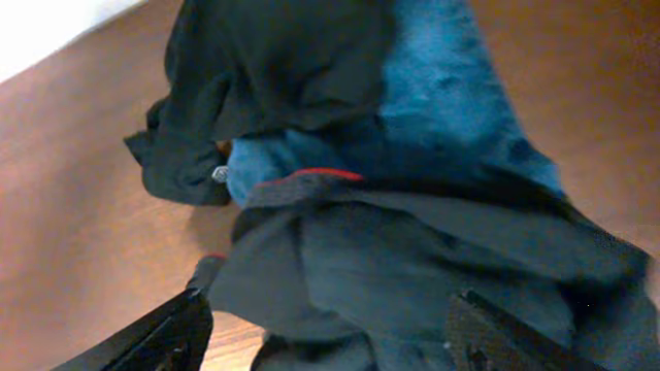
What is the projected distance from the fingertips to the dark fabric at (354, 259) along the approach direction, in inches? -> The dark fabric at (354, 259): 3.5 inches.
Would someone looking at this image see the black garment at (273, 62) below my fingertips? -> No.
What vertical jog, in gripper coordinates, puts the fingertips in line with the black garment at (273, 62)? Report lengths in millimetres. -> Go 51 millimetres up.
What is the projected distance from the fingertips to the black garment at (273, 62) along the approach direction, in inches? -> The black garment at (273, 62): 7.4 inches.
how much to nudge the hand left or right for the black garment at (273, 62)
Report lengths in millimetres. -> Best guess: 40 millimetres to the left.
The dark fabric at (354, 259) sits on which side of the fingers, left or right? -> Right.
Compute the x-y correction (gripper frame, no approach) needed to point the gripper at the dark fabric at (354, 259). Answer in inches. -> Move 0.6 inches to the right and 2.0 inches down.
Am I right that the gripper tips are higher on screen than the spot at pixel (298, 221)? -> No.
